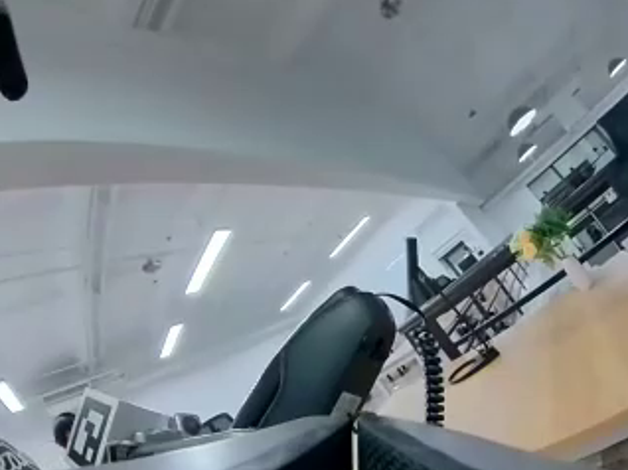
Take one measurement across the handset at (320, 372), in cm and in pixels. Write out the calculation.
Physical size ≈ 4.7 cm
Opposite edges: (284, 344), (344, 392)
Size in pixels = √((344 − 284)² + (392 − 344)²) = 77 px
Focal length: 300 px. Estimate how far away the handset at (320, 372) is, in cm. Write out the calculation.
Distance = focal length × physical size / size in pixels = 300 × 4.7 / 77 = 18.3 cm
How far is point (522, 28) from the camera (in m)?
3.127
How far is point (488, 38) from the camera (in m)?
3.109
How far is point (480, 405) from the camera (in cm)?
66.3
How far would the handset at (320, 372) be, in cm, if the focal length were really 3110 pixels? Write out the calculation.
Distance = focal length × physical size / size in pixels = 3110 × 4.7 / 77 = 189.8 cm
